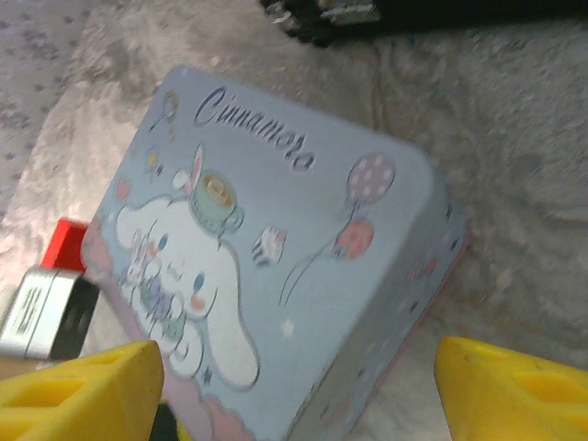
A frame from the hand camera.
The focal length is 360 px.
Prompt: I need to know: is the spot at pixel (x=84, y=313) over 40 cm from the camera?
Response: no

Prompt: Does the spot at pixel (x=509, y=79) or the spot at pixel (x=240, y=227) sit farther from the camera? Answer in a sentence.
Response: Between the spot at pixel (x=509, y=79) and the spot at pixel (x=240, y=227), the more distant from the lens is the spot at pixel (x=509, y=79).

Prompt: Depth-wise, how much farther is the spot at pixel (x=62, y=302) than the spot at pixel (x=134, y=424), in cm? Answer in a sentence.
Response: With the spot at pixel (x=134, y=424) set to zero depth, the spot at pixel (x=62, y=302) sits at 9 cm.

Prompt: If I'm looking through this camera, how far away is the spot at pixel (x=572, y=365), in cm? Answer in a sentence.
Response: The image puts the spot at pixel (x=572, y=365) at a depth of 13 cm.

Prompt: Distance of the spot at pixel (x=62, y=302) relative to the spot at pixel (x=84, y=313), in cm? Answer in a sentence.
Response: Measured point to point, the spot at pixel (x=84, y=313) and the spot at pixel (x=62, y=302) are 2 cm apart.

